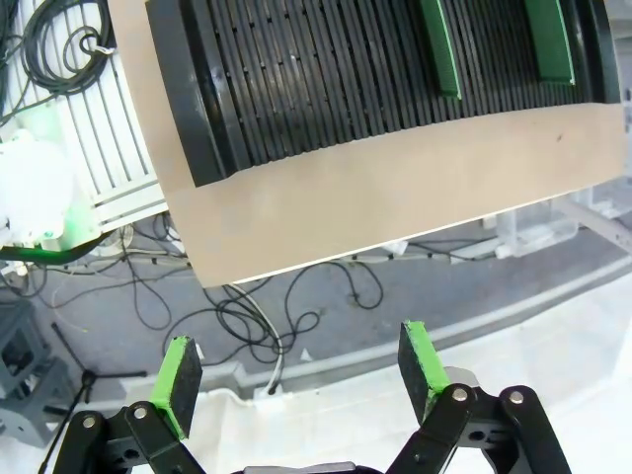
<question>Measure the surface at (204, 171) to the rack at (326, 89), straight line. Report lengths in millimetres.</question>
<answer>128</answer>
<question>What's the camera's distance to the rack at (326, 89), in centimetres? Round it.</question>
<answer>30</answer>
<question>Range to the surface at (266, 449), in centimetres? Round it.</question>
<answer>118</answer>
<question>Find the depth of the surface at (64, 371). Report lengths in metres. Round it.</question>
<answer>1.48</answer>
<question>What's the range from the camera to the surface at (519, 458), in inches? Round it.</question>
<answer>3</answer>
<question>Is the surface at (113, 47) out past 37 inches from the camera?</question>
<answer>nope</answer>
